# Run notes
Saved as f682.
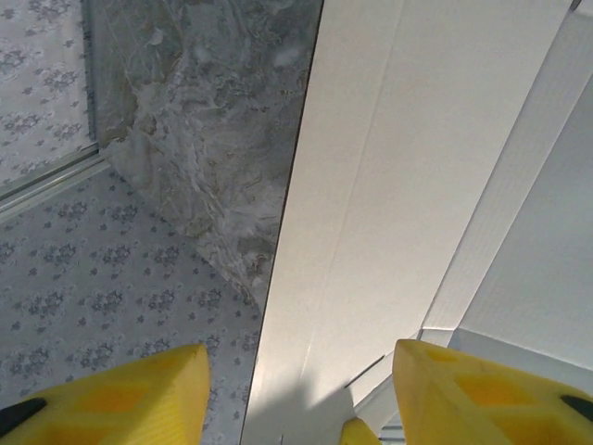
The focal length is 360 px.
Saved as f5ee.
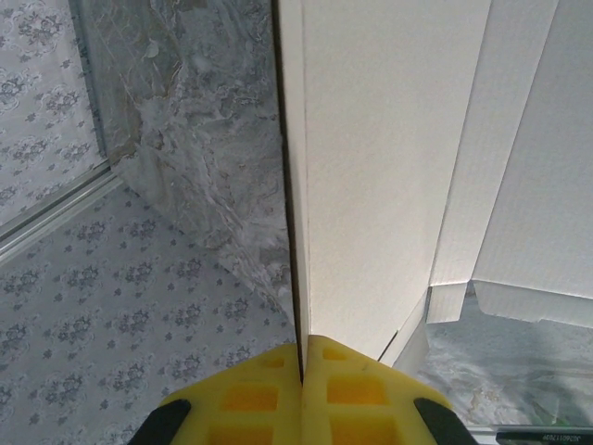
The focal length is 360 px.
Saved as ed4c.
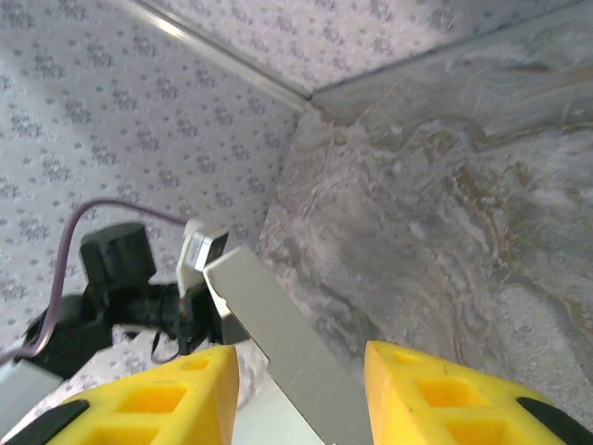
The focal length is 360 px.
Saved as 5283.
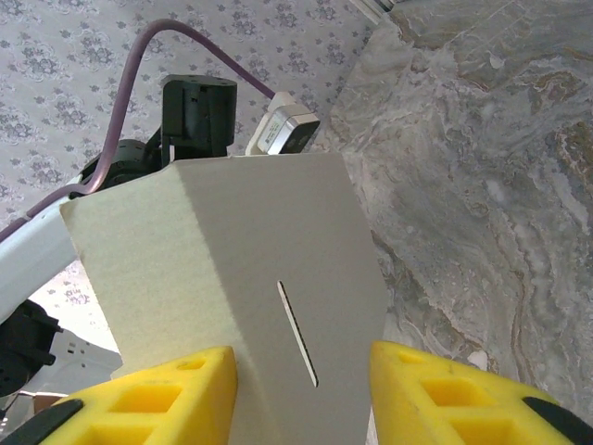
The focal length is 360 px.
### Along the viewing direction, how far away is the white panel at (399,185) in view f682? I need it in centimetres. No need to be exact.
It's about 14 cm away.

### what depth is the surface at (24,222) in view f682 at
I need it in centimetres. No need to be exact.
About 61 cm.

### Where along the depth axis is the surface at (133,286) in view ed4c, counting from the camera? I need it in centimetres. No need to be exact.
Looks like 40 cm.

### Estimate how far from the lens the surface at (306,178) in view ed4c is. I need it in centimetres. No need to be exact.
Roughly 75 cm from the viewpoint.

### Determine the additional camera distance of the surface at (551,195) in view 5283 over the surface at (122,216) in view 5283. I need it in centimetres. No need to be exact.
Roughly 25 cm farther from the camera.

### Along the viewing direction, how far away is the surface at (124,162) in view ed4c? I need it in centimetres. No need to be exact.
The depth is 72 cm.

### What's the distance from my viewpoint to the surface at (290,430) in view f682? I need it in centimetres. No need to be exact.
Estimated at 16 cm.

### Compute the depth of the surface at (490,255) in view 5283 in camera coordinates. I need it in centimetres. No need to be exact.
Somewhere near 37 cm.

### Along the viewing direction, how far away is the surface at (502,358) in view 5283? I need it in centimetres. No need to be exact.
It's about 33 cm away.

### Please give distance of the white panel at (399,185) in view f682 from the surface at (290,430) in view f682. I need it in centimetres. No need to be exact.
~12 cm

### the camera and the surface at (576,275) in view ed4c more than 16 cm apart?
Yes.

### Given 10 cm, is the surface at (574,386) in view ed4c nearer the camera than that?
No.

